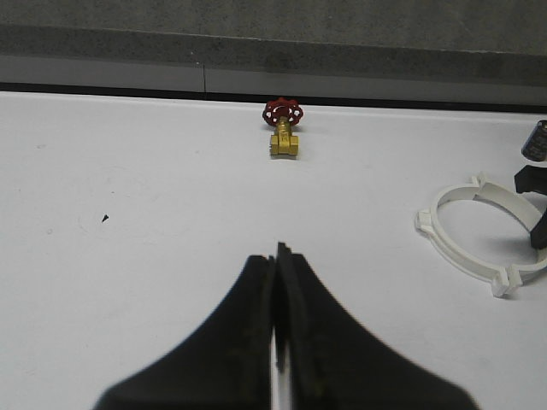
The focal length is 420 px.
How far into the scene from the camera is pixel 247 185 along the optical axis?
0.47m

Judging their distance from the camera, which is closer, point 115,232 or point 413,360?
point 413,360

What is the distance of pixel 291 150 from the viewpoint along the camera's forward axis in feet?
1.66

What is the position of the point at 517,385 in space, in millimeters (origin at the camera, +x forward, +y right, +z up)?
(329, 190, -156)

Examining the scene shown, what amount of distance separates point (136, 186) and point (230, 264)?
0.484 ft

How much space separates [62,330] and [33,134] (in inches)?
10.92

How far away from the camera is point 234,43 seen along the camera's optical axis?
53.3cm

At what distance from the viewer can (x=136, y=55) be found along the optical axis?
0.54m

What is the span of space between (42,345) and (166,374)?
0.33 m

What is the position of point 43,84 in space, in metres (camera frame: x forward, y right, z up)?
(0.576, -0.315, 0.139)

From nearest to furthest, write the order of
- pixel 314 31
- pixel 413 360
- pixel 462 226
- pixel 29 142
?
pixel 413 360 < pixel 462 226 < pixel 29 142 < pixel 314 31

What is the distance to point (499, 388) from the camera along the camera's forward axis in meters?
0.33

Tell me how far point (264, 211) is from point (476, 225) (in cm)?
22.8

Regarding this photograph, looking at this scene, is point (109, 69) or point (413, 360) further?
point (109, 69)

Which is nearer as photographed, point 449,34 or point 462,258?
point 462,258

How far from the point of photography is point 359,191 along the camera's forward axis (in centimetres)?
47.9

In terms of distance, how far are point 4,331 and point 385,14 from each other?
58.6 centimetres

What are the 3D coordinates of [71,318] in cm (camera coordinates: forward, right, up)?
(34.7, -16.6, -10.8)

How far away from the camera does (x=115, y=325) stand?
0.34 meters

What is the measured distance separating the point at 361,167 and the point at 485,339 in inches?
8.90

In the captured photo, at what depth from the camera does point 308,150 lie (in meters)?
0.53

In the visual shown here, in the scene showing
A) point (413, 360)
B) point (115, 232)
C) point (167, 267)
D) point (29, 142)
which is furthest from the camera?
point (29, 142)

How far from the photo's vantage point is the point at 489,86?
1.941 ft
